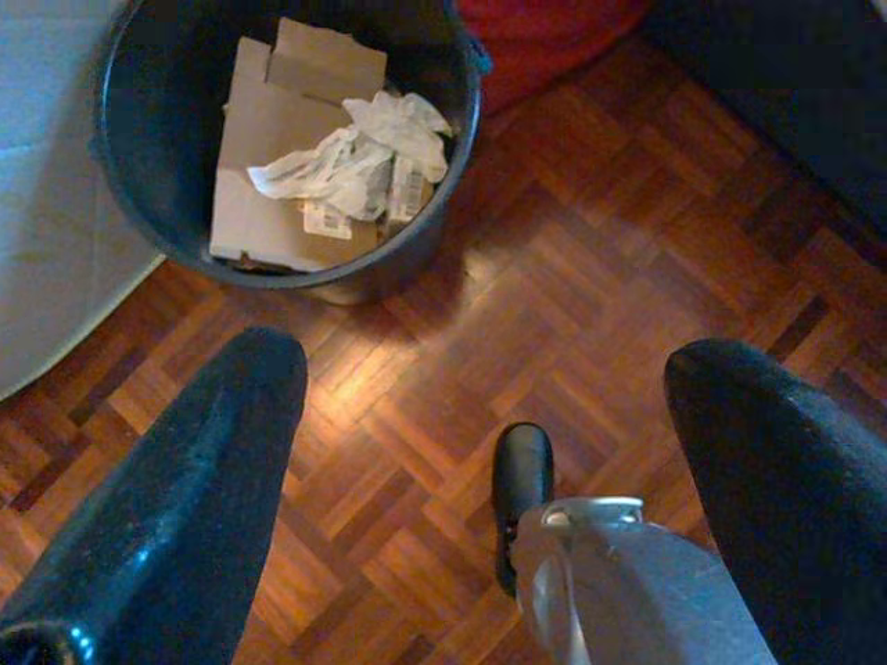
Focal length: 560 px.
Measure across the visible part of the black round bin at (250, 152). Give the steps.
Physical size ≈ 26.8 cm
Edges: (100, 152), (469, 152)
Apparent size = 469 - 100 = 369 px
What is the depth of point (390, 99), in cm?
52.1
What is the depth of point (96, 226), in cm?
54.1
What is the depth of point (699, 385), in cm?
9.1
